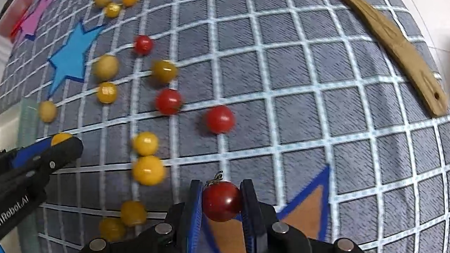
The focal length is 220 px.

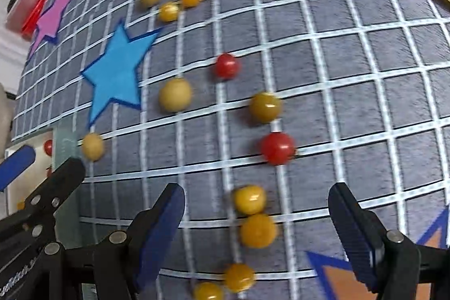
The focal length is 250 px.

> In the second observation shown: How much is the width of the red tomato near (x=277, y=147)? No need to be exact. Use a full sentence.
The width of the red tomato near (x=277, y=147) is 2 centimeters.
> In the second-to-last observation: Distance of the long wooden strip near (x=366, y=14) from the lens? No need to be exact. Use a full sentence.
The distance from the camera to the long wooden strip near (x=366, y=14) is 15 centimeters.
